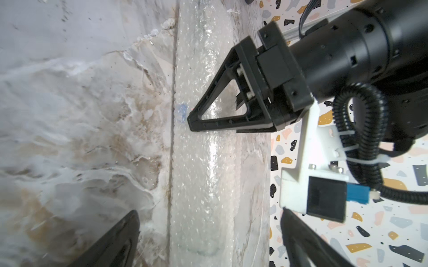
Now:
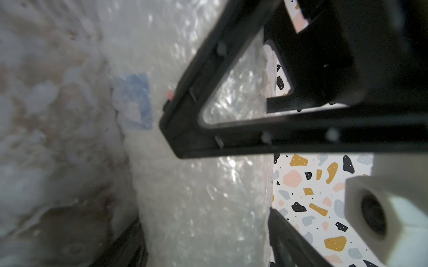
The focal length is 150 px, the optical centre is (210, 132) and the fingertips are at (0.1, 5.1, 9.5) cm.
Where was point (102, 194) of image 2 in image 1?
[157, 160]
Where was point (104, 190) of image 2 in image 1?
[158, 158]
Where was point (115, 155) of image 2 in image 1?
[165, 144]
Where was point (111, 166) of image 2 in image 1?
[162, 148]
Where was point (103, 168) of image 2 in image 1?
[159, 148]
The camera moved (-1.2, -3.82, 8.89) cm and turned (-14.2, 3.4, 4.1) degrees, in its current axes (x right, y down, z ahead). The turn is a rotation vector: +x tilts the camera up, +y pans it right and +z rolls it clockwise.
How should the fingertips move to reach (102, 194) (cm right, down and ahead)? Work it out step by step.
Same point in image 1: (157, 160)
Lens distortion: small
With the camera's turn undone = (157, 160) rotated by (14.2, -3.4, -4.1) degrees = (149, 127)
Shift in y = 127 − 194 = -67 px
Pixels from centre = 127 − 132 = -5 px
Depth = (focal length × move down − pixels from centre × move ahead) ÷ shift = (150 × (-3.82) − (-5) × 8.89) ÷ (-67) = (-573 − (-44.45)) ÷ (-67) = -528.55 ÷ (-67) = 7.9 cm
Right of the camera ≈ -5.7 cm
Down from the camera ≈ 3.1 cm
From the fingertips = (right, down, depth) − fingertips = (-5.7, 3.1, 7.9) − (0.1, 5.1, 9.5) = (-5.8, -2.0, -1.6) cm
Would closing now pinch that exact spot? no
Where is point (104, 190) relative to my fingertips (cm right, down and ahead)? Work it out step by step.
Same point in image 1: (158, 158)
Lens distortion: small
With the camera's turn undone = (158, 158) rotated by (14.2, -3.4, -4.1) degrees = (149, 125)
Shift in y = 125 − 190 = -65 px
Pixels from centre = 125 − 132 = -7 px
Depth = (focal length × move down − pixels from centre × move ahead) ÷ shift = (150 × (-3.82) − (-7) × 8.89) ÷ (-65) = (-573 − (-62.23)) ÷ (-65) = -510.77 ÷ (-65) = 7.9 cm
Right of the camera = (x − centre x) × depth ÷ focal length = (104 − 210) × 7.9 ÷ 150 = -5.6 cm
Down from the camera = (y − centre y) × depth ÷ focal length = (190 − 132) × 7.9 ÷ 150 = 3.1 cm
From the fingertips = (right, down, depth) − fingertips = (-5.6, 3.1, 7.9) − (0.1, 5.1, 9.5) = (-5.7, -2.0, -1.6) cm
Would closing now pinch that exact spot? no
